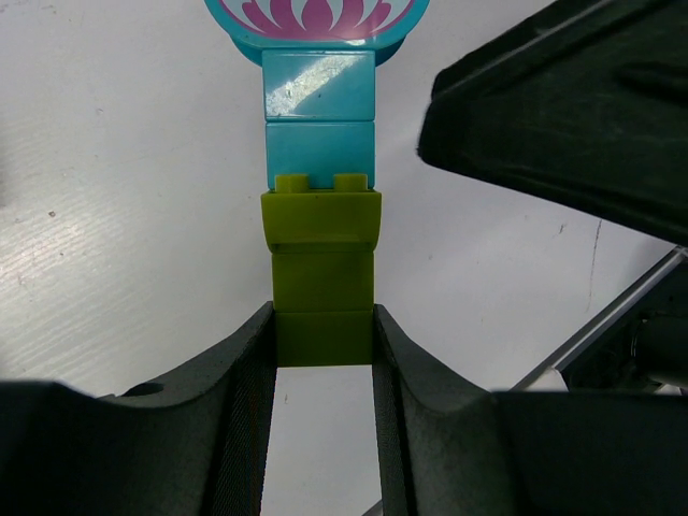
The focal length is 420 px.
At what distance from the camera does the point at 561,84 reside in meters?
0.070

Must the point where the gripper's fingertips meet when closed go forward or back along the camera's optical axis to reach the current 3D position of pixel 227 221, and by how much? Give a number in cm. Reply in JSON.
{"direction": "forward", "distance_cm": 11.8}

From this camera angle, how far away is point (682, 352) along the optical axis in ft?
1.127

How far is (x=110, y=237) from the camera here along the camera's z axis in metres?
0.244

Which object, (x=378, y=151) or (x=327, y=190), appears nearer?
(x=327, y=190)

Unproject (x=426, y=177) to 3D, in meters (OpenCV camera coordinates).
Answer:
(0.064, -0.063, 0.319)

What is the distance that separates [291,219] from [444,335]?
0.782ft

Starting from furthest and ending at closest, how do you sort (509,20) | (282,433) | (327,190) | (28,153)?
(509,20) → (282,433) → (28,153) → (327,190)

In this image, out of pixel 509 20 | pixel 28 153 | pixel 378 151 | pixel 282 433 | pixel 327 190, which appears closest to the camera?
pixel 327 190

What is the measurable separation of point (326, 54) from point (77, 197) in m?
0.191

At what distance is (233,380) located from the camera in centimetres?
8.3

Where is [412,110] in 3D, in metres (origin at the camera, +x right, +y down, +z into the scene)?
(0.052, -0.112, 0.313)

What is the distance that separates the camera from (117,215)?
24.5cm

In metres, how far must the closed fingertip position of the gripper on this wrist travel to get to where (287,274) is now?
0.026

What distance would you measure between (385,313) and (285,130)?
63mm

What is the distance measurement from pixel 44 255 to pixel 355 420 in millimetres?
223

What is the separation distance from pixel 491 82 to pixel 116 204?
0.767 ft

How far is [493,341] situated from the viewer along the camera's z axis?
34.5 centimetres

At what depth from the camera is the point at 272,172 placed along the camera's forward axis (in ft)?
0.406

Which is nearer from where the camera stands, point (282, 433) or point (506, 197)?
point (282, 433)

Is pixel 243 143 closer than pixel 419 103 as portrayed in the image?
Yes

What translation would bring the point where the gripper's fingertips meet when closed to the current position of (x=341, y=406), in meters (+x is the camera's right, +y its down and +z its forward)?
(0.005, 0.086, 0.149)

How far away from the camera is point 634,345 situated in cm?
38.1

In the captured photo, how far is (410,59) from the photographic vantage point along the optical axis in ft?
1.021

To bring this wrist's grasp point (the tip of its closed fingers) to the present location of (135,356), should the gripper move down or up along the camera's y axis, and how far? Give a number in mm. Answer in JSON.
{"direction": "down", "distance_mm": 40}

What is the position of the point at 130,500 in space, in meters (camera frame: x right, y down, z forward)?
(-0.025, 0.028, 0.049)

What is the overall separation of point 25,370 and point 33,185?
103mm
